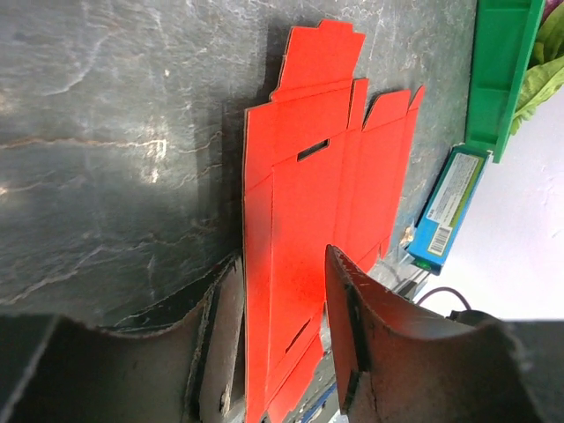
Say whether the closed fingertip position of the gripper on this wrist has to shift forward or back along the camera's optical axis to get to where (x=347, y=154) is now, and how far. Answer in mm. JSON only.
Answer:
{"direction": "forward", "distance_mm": 57}

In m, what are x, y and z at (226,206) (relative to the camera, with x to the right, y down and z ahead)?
(-0.024, -0.002, 0.134)

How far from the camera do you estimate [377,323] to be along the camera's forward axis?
7.1 centimetres

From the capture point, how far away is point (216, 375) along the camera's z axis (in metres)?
0.079

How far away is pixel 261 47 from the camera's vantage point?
12.3 centimetres

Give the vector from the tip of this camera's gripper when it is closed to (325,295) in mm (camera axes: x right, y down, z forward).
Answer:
(15, 8, -37)

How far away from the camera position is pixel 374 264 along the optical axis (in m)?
0.340

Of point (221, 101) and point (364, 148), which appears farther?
point (364, 148)

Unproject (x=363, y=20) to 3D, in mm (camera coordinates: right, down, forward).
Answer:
(39, -100, 178)

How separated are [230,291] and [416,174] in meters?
0.326

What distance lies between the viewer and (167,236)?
11.5 cm

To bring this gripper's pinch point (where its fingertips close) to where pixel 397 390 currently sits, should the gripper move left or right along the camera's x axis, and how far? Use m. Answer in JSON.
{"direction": "right", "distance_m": 0.019}

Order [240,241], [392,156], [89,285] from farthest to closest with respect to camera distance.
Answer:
[392,156] > [240,241] > [89,285]

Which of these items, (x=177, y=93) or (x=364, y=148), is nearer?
(x=177, y=93)

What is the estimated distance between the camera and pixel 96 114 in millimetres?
84

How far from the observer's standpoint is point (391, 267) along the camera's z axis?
41.6 cm

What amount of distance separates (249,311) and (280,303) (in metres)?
0.034

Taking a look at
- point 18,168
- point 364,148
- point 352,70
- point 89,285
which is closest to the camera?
point 18,168

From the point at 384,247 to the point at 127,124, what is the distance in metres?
0.300

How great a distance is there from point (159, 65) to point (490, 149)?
1.955 ft

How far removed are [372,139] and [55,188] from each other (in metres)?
0.194

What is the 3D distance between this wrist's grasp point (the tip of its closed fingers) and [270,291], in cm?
2.8

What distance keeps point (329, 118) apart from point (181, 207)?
9.2cm

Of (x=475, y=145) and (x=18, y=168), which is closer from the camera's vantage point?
(x=18, y=168)

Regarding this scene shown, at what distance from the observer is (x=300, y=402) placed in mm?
281

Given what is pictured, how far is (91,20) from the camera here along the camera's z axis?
0.252ft

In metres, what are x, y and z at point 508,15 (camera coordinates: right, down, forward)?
(0.230, -0.205, 0.356)
